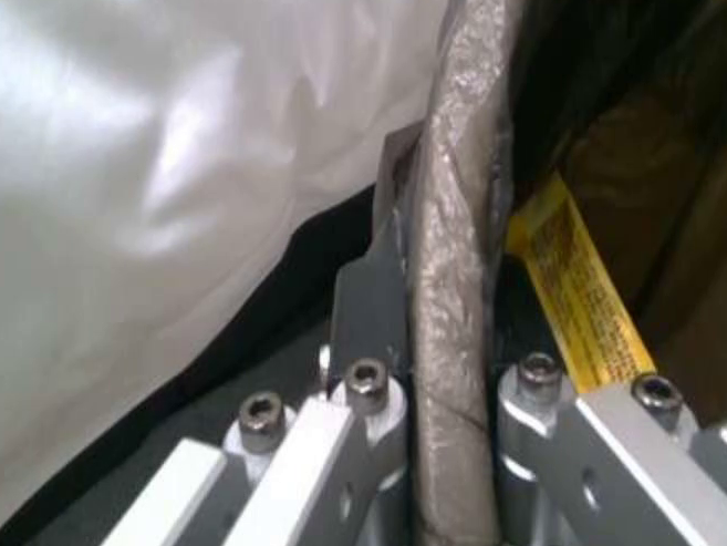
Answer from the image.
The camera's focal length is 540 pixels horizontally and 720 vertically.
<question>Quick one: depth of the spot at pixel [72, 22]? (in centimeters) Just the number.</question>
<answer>16.7</answer>
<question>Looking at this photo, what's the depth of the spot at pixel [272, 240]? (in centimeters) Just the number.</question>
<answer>27.8</answer>
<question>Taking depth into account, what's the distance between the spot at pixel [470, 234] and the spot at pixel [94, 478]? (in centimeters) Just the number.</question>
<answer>32.8</answer>
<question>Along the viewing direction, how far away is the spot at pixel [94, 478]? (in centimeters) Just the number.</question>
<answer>35.1</answer>
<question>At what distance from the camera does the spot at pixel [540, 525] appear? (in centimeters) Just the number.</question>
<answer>10.0</answer>
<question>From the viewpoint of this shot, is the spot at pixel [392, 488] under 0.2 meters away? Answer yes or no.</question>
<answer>yes</answer>
